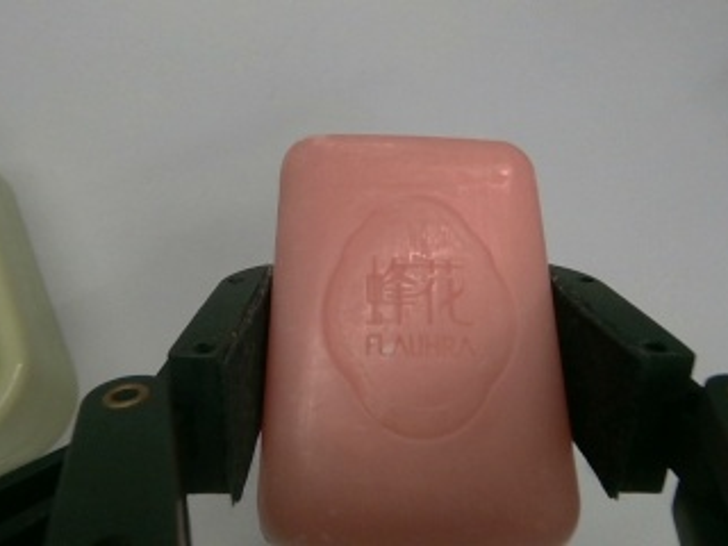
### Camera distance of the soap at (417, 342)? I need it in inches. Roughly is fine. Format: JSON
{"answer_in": 3}

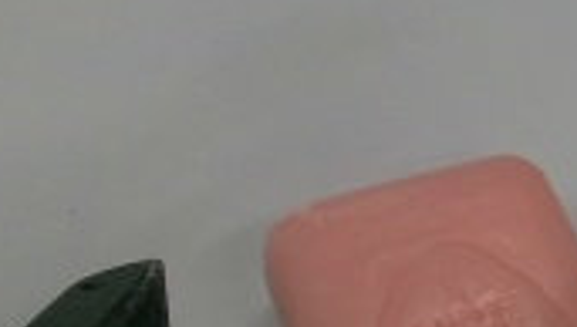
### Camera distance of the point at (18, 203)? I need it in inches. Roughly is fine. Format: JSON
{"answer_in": 6}

